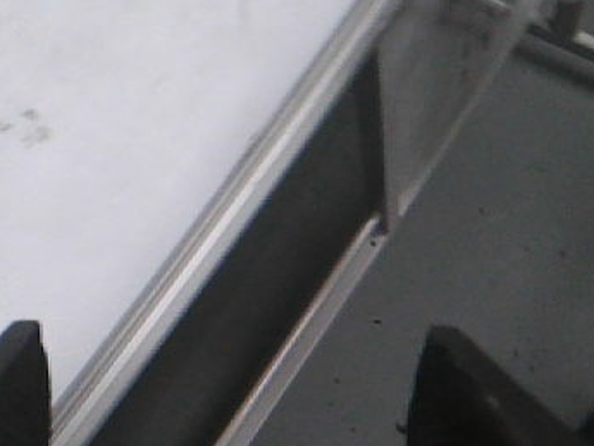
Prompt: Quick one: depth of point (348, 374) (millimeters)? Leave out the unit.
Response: 1143

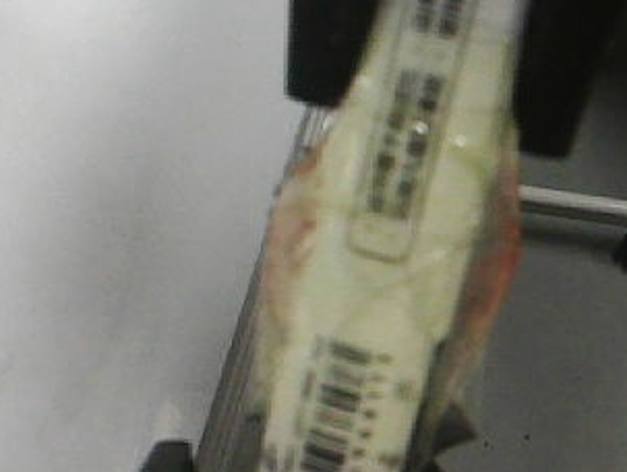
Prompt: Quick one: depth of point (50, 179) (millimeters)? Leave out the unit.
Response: 260

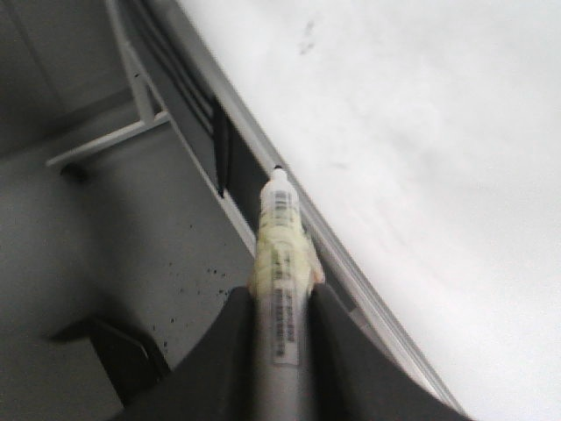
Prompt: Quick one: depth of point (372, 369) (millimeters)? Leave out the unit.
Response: 75

